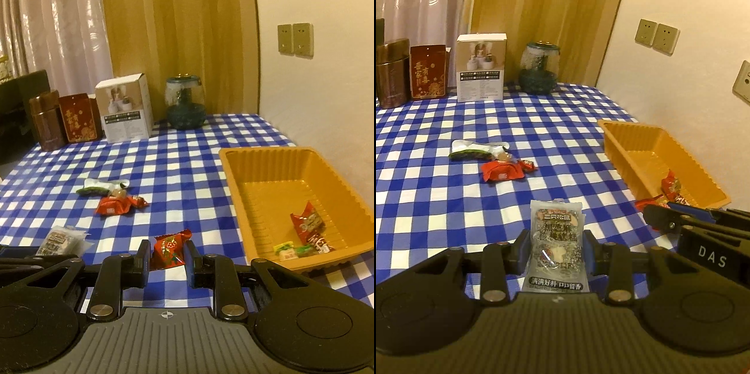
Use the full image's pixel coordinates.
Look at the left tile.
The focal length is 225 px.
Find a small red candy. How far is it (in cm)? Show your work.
Position in the image: (169, 250)
Edges: (168, 234), (174, 267)
Size in the image = sqrt((174 - 168)^2 + (267 - 234)^2) = 34 px
Actual size ≈ 2.2 cm
Depth = focal length * actual size / size in the image = 225 * 2.2 / 34 = 14.6 cm
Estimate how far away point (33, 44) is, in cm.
117.4
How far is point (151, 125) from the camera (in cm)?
68.7
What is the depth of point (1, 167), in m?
0.919
